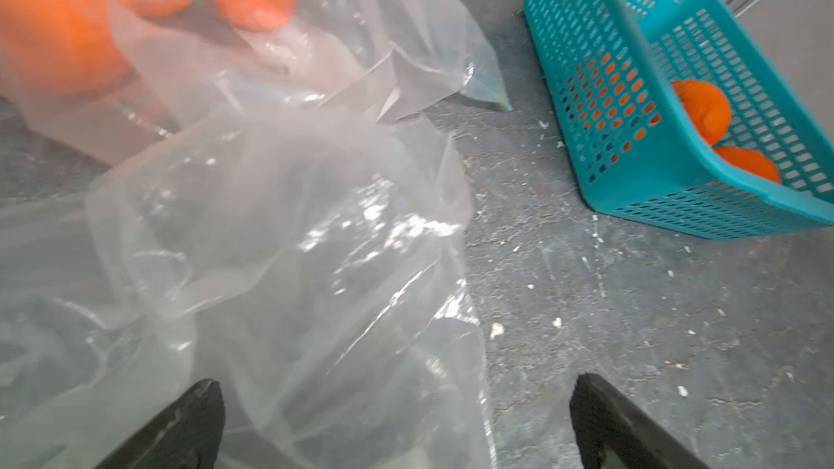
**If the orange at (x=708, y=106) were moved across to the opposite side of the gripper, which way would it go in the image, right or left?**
Left.

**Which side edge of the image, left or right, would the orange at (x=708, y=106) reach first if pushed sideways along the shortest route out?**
Right.

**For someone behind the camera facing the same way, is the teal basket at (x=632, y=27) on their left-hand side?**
No.

